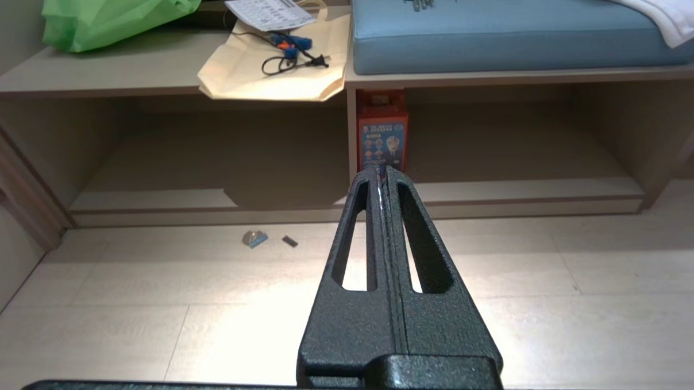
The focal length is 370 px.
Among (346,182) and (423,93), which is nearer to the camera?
(346,182)

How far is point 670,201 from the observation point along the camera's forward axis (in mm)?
1068

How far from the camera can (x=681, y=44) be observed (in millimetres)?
741

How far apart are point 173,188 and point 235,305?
416mm

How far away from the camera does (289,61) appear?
2.690 feet

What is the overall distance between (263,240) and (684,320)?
100.2cm

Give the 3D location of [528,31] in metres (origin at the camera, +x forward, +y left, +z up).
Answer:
(0.734, -0.362, 0.326)

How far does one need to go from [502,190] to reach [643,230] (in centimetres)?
39.2

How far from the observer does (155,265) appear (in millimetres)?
966

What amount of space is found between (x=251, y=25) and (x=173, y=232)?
59.6 cm

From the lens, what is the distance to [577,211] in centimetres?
102.9

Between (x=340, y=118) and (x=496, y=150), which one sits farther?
(x=340, y=118)

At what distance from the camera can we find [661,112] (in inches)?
36.95

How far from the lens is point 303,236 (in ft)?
3.35

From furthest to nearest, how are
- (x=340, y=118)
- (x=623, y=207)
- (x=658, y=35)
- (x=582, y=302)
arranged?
(x=340, y=118) → (x=623, y=207) → (x=582, y=302) → (x=658, y=35)

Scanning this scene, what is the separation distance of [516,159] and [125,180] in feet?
3.83

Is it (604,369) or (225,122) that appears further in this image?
(225,122)

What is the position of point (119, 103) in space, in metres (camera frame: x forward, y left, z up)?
(1.245, 0.760, 0.309)

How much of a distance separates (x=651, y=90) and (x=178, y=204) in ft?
4.25

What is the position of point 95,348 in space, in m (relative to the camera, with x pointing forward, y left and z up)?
(0.807, 0.549, -0.335)

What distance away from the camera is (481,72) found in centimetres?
77.8

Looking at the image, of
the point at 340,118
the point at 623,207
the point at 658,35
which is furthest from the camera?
the point at 340,118

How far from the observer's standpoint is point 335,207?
3.299 feet
